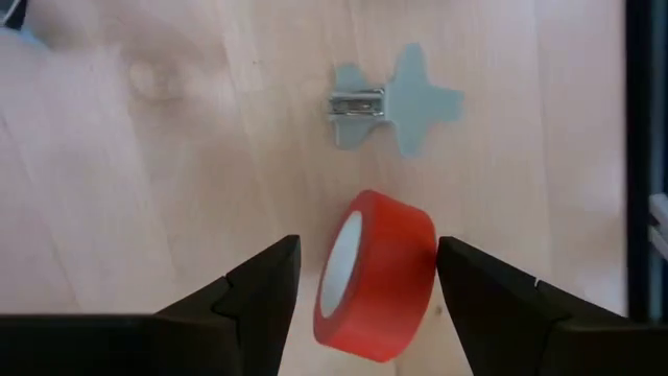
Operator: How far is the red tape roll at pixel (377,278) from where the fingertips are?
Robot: 1.0 cm
